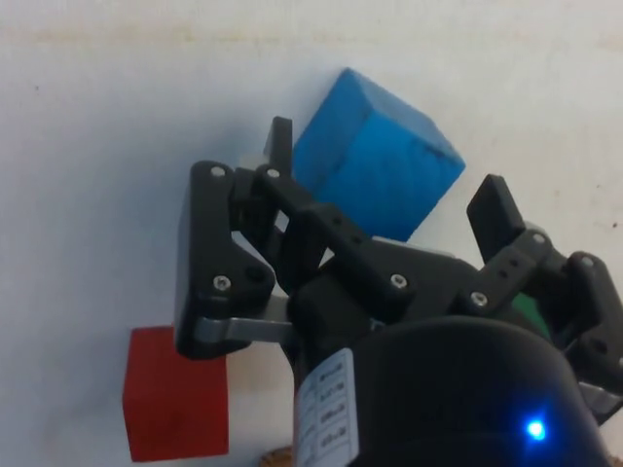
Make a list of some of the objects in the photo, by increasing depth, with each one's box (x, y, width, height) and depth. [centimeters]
- blue cube: [293, 69, 171, 172]; 21.9 cm
- red cube: [123, 327, 106, 135]; 28.6 cm

